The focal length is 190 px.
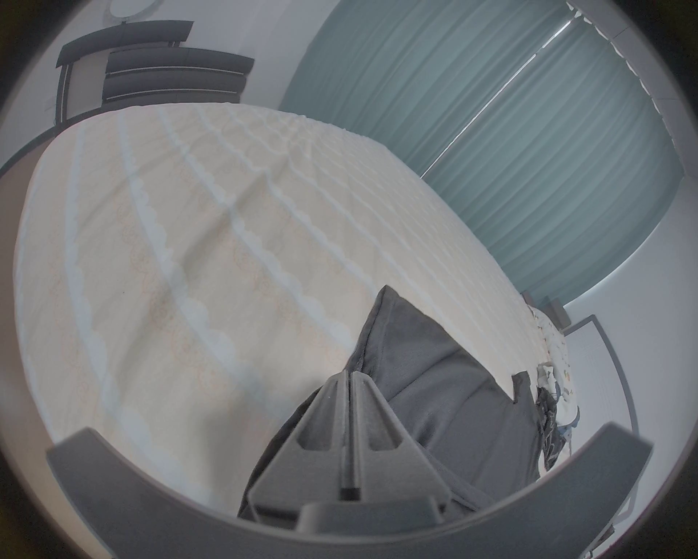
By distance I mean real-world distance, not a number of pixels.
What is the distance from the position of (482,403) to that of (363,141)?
40.33 inches

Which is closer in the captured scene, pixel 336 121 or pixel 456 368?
pixel 456 368

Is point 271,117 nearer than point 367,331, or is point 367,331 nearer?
point 367,331

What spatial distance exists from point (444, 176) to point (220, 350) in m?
1.630

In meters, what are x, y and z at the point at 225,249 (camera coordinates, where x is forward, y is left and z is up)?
(0.145, 0.106, 0.026)

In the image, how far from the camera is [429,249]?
396mm

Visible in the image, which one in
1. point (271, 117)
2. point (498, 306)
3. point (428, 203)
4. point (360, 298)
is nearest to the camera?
point (360, 298)

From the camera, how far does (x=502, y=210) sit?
3.696 ft

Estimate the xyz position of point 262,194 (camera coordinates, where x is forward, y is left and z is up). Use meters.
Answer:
(0.204, 0.104, 0.102)

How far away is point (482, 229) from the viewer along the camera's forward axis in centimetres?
127.3

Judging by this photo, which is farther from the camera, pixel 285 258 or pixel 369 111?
pixel 369 111

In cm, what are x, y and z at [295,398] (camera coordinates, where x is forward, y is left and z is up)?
(11.5, 3.7, -8.2)

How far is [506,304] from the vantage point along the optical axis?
23.33 inches

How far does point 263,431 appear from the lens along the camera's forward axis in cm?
9.2

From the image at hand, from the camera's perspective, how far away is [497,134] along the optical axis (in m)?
0.893

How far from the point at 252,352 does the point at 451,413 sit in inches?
7.94

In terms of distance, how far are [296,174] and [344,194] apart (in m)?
0.090

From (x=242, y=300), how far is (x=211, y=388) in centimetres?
6.7

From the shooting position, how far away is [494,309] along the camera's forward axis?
456mm

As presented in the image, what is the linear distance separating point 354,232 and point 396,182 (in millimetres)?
438

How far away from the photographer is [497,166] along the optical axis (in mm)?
1003

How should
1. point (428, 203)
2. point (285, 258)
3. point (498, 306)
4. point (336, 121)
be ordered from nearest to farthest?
point (285, 258), point (498, 306), point (428, 203), point (336, 121)

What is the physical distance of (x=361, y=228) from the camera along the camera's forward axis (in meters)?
0.282
